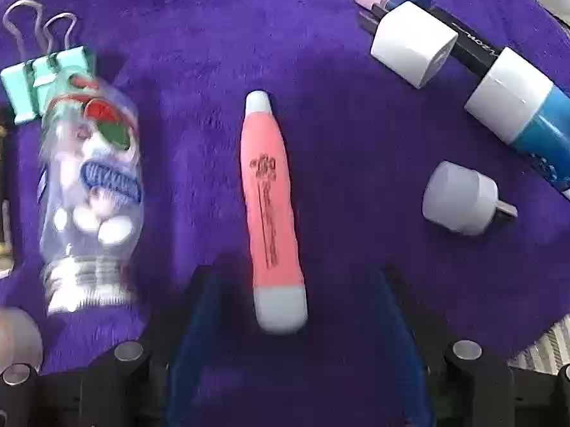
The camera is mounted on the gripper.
To crop away whatever lies beyond the pink marker at (279, 292), on the side opposite the white charger cube at (411, 44), which edge of the image would you trim, right or left? left
If the image were flipped so that left becomes right, which side of the white charger cube at (411, 44) would the pink marker at (279, 292) be on, right or left? right
